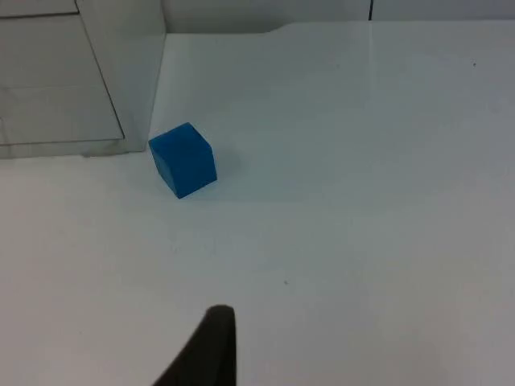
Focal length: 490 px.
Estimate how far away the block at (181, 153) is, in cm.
51.3
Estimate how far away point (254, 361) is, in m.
0.407
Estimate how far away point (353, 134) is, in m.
0.578
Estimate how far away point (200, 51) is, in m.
0.705
